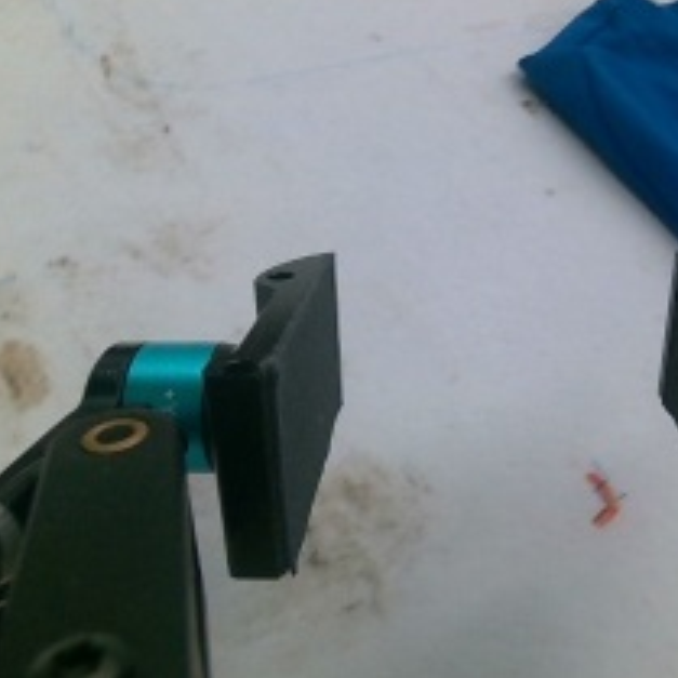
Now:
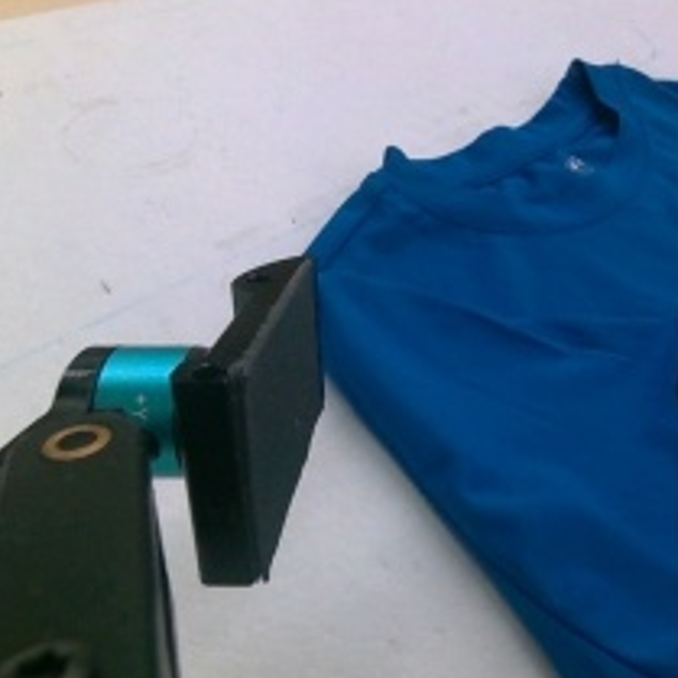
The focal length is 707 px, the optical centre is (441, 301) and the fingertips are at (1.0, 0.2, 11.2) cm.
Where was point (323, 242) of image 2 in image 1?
[565, 39]
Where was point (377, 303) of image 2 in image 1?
[631, 83]
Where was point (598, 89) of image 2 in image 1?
out of view
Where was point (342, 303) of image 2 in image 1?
[605, 74]
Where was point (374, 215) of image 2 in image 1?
[609, 27]
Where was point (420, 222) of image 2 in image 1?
[646, 43]
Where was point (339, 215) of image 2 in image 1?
[576, 22]
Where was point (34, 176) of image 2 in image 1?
out of view
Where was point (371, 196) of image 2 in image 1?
[607, 10]
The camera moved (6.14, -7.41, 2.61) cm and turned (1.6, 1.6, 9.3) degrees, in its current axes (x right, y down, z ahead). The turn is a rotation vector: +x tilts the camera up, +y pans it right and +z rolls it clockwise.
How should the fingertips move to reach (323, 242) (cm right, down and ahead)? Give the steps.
In image 1: (565, 39)
Lens distortion: small
Corrected for the turn = (565, 39) rotated by (-1.6, -1.6, -9.3) degrees = (502, 47)
Parallax in y = 47 - 242 = -195 px
Pixels from centre = 47 - 301 = -254 px
Depth = (focal length * move down - pixels from centre * move ahead) / parallax = (707 * (-7.41) - (-254) * 2.61) / (-195) = (-5238.87 - (-662.94)) / (-195) = -4575.93 / (-195) = 23.5 cm
Right of the camera = (x - centre x) * depth / focal length = (323 - 441) * 23.5 / 707 = -3.9 cm
Down from the camera = (y - centre y) * depth / focal length = (242 - 301) * 23.5 / 707 = -2.0 cm
Offset = (right, down, depth) - fingertips = (-3.9, -2.0, 23.5) - (1.0, 0.2, 11.2) = (-4.9, -2.2, 12.3) cm
Between the fingers? no
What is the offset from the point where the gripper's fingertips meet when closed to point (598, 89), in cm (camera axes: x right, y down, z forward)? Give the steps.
In image 1: out of view, so can't triangulate
Estimated depth ≈ 31.9 cm
Right of the camera = (x - centre x) * depth / focal length = (598 - 441) * 31.9 / 707 = 7.1 cm
Down from the camera = (y - centre y) * depth / focal length = (89 - 301) * 31.9 / 707 = -9.6 cm
Offset = (right, down, depth) - fingertips = (7.1, -9.6, 31.9) - (1.0, 0.2, 11.2) = (6.1, -9.8, 20.7) cm
Between the fingers? no
